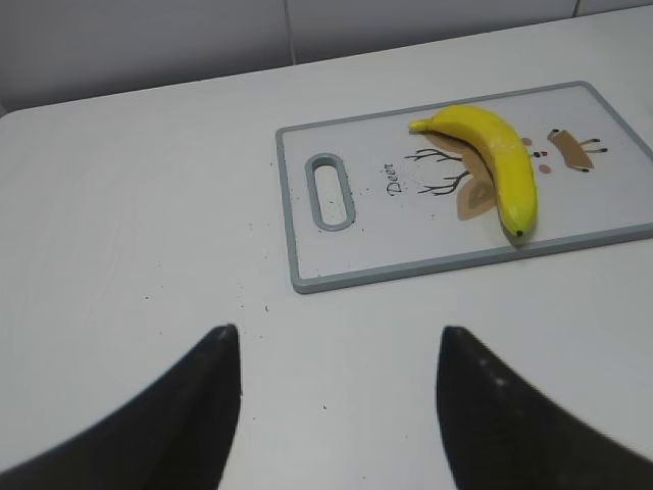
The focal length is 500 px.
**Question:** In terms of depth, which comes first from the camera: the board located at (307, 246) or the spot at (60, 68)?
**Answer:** the board located at (307, 246)

